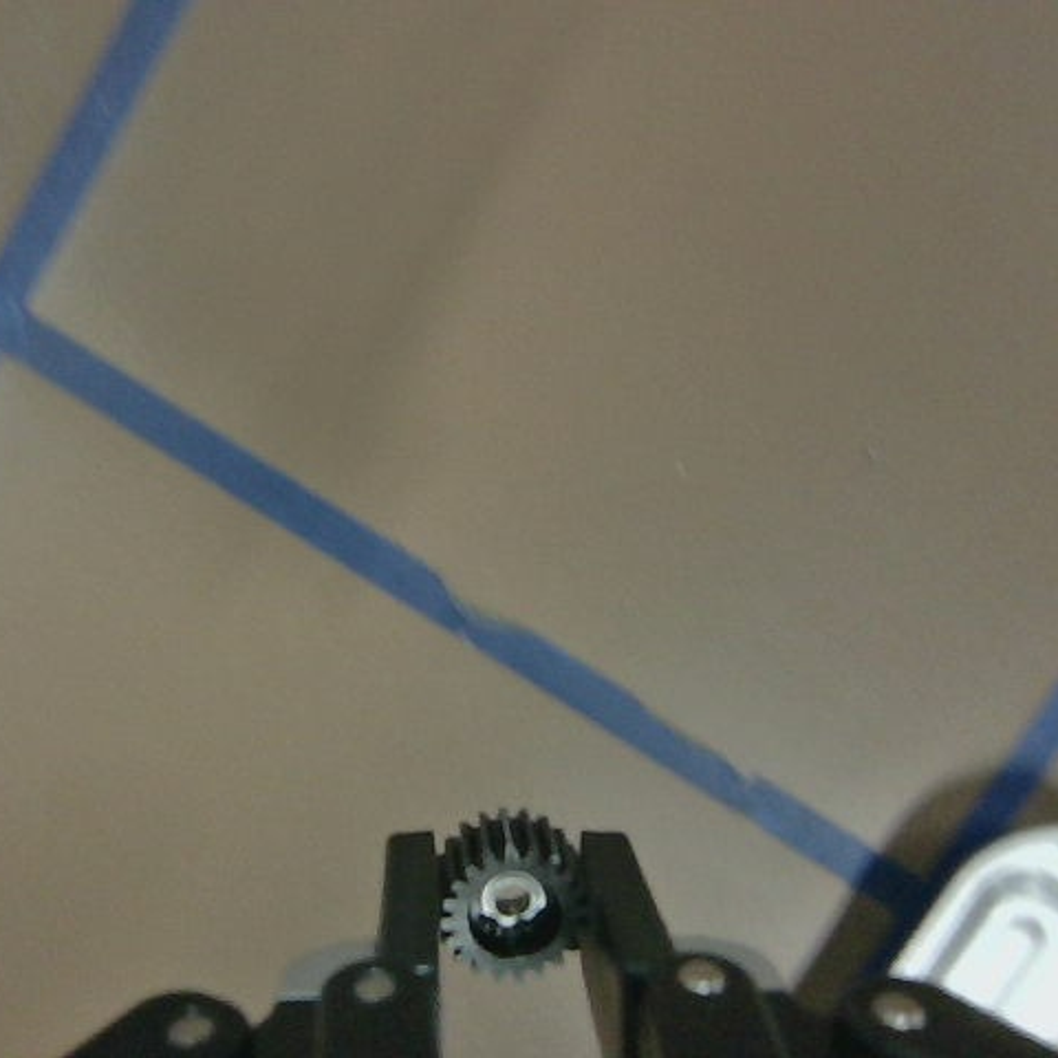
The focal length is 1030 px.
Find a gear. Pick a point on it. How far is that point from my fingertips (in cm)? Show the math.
Where the fingertips would meet: pixel (507, 898), depth ≈ 16.0 cm
Gear: pixel (512, 902), depth ≈ 13.9 cm
Forward = object depth − fingertip depth = 13.9 − 16.0 = -2.1 cm
Right of the fingertips ≈ -0.1 cm
Down from the fingertips ≈ -0.7 cm
Distance = √(forward² + right² + down²) = √((-2.1)² + (-0.1)² + (-0.7)²) = 2.2 cm
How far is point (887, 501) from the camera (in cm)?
21.6
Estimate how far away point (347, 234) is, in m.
0.206
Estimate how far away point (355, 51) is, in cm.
20.0
